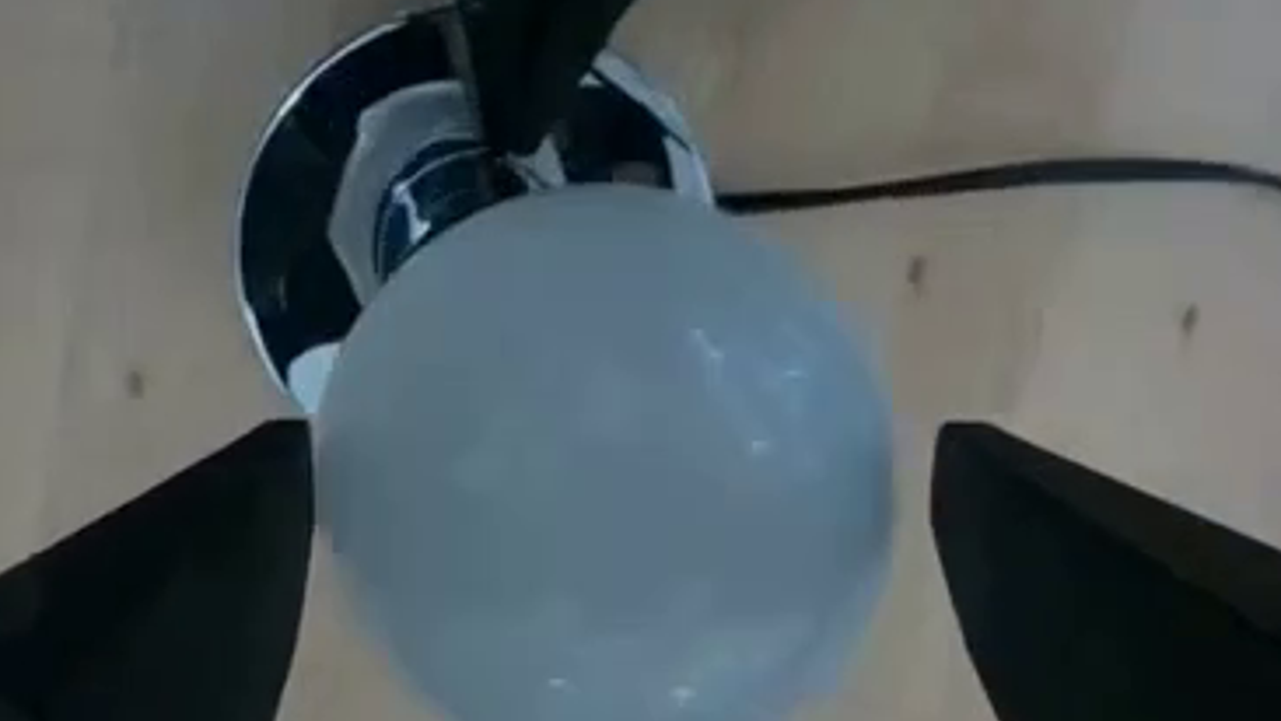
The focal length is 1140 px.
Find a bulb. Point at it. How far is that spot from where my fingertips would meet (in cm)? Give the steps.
Where the fingertips would meet: at (618, 458), depth ≈ 10.9 cm
Bulb: at (607, 414), depth ≈ 10.1 cm
Ahead = object depth - fingertip depth = 10.1 - 10.9 = -0.8 cm
Right of the fingertips ≈ -0.2 cm
Down from the fingertips ≈ -0.5 cm
Distance = √(ahead² + right² + down²) = √((-0.8)² + (-0.2)² + (-0.5)²) = 1.0 cm
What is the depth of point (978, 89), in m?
0.250
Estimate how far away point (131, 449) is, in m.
0.243
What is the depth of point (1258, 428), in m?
0.275
